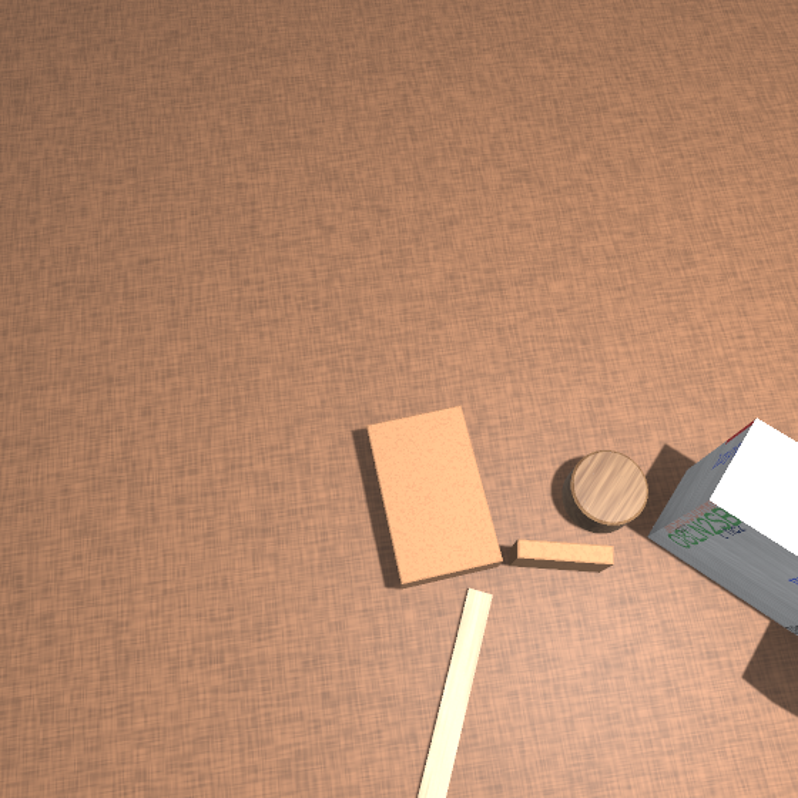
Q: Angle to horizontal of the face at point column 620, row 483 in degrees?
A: About 0 deg.
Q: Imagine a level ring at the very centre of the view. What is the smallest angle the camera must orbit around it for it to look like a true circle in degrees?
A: About 21 deg.
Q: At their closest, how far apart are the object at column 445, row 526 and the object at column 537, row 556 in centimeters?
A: About 0.7cm.
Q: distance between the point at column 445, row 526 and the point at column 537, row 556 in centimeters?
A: About 5.1cm.
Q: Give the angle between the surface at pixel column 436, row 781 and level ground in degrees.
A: About 0 deg.
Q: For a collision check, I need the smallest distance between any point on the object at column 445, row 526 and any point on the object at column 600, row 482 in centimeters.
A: About 4.6cm.
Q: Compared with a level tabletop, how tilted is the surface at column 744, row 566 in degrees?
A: About 90 deg.
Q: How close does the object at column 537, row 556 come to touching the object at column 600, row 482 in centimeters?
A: About 1.2cm.
